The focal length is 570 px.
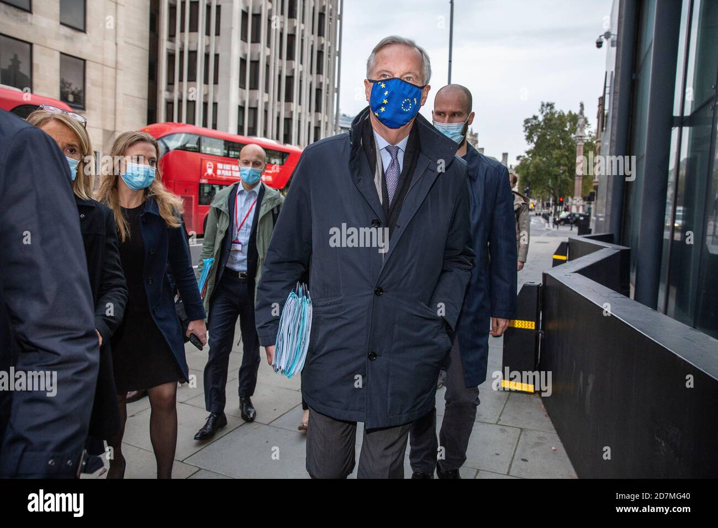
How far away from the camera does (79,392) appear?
1168 mm

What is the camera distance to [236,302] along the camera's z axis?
4301mm

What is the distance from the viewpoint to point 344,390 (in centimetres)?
214

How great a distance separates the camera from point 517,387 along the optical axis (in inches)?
209

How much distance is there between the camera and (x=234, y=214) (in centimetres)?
438

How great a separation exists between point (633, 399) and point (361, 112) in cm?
174

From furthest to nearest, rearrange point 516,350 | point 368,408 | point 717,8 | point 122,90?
1. point 122,90
2. point 717,8
3. point 516,350
4. point 368,408

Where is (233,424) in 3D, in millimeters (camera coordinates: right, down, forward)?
(-944, 1215, 4312)

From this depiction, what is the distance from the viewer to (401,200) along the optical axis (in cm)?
227

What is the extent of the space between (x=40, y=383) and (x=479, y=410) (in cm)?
419

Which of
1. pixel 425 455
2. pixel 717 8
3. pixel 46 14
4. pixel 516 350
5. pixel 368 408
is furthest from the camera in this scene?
pixel 46 14

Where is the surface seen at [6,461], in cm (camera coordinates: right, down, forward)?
(-68, 38, 111)

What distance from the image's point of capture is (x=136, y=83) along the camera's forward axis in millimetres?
29125

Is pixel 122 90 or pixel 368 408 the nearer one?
pixel 368 408

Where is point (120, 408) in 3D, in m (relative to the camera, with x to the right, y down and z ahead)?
(-1.32, 0.81, 3.18)

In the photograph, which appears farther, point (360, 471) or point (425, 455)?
point (425, 455)

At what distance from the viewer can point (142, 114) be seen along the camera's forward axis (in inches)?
1167

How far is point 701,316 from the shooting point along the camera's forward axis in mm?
6453

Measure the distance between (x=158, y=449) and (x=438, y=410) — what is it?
241 cm

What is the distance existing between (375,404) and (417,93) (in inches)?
48.8

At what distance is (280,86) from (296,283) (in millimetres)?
46007

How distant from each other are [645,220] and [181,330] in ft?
20.8

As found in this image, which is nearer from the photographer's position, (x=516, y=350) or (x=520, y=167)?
(x=516, y=350)
